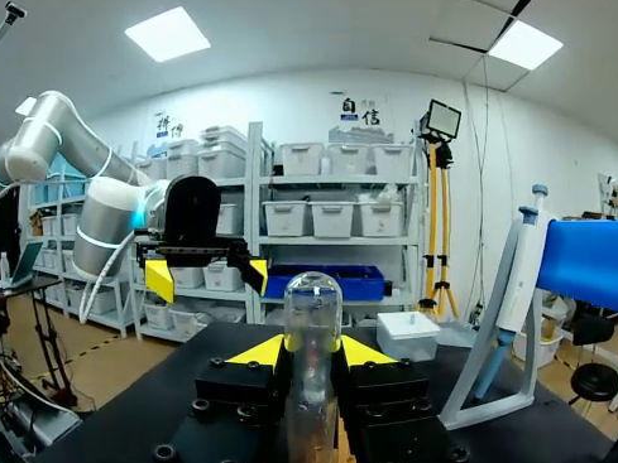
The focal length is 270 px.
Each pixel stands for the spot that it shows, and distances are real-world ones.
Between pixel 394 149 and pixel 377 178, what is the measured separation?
0.263 m

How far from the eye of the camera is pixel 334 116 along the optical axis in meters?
2.316

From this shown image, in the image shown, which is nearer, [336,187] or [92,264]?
[92,264]

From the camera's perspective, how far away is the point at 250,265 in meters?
0.269

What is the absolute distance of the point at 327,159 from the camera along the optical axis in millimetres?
1820

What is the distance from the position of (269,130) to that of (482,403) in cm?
250.7

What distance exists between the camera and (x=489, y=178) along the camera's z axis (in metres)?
2.165

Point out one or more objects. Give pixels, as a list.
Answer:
- tube (311, 326)

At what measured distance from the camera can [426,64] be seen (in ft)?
6.727

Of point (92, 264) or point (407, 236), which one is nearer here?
point (92, 264)

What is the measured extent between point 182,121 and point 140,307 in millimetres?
1955

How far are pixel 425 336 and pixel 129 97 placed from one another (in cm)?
367.4

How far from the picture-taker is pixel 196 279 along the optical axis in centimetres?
196.6

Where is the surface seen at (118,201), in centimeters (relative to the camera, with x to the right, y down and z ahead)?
(-29.7, -5.0, 33.6)

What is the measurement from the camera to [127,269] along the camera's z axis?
2323mm

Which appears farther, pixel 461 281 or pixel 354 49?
pixel 461 281

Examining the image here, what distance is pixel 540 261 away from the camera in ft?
0.584

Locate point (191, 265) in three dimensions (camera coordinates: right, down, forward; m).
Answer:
(-0.140, 0.040, 0.295)
